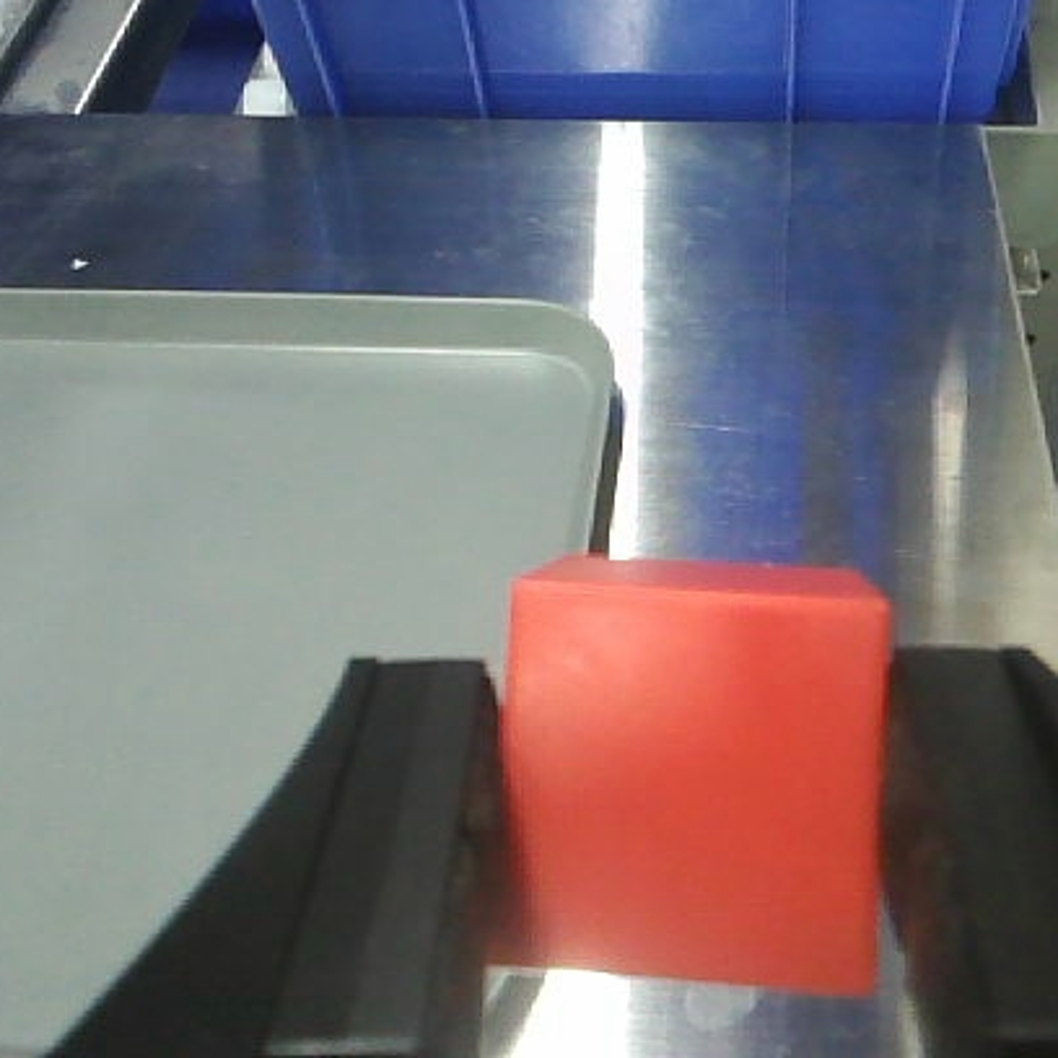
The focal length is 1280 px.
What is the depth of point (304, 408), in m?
0.420
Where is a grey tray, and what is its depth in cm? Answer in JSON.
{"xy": [149, 506], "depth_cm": 39.0}
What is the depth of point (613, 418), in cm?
42.1
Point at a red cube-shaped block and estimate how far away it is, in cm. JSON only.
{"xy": [691, 701], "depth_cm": 10.5}
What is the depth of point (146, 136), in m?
0.563
